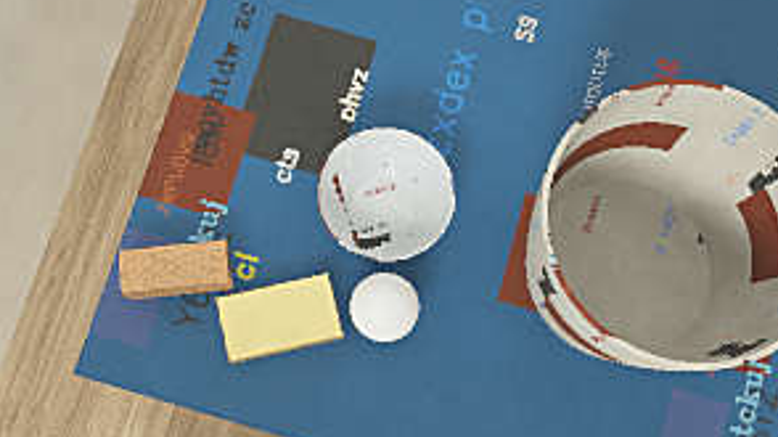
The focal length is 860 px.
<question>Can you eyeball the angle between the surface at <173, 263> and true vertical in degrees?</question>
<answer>90</answer>
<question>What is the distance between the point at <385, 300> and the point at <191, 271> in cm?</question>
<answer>12.2</answer>
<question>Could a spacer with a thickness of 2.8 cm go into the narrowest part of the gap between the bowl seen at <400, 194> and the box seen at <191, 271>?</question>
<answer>yes</answer>
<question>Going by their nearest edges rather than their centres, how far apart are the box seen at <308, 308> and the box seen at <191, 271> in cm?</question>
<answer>0.6</answer>
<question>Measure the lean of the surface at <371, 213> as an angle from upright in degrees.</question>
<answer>89</answer>
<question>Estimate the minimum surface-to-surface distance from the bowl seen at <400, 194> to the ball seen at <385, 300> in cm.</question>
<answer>0.8</answer>
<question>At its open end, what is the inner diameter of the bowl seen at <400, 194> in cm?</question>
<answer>8.4</answer>
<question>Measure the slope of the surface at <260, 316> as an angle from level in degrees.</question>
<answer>0</answer>
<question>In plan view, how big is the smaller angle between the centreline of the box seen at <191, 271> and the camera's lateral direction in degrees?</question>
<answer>7</answer>
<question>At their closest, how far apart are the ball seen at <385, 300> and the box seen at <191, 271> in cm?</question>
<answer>7.7</answer>
